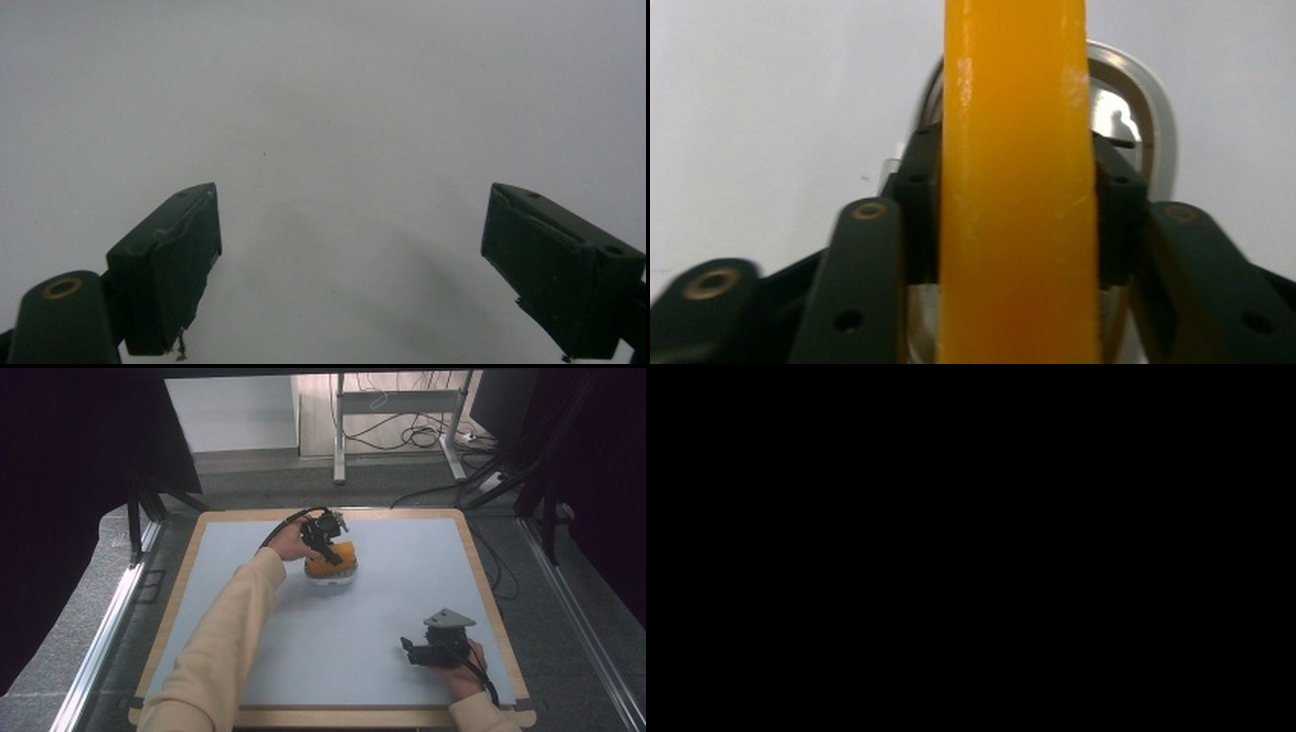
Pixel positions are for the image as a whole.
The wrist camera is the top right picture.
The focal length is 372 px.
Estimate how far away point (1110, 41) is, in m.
0.176
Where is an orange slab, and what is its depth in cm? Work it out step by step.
Location: (1014, 182)
Opposite edges: (943, 164), (1093, 164)
Span in pixels = 1093 - 943 = 150 px
Real span ≈ 3.1 cm
Distance = focal length × real span / span in pixels = 372 × 3.1 / 150 = 7.7 cm
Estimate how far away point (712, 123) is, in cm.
17.6
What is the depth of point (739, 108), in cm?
17.7
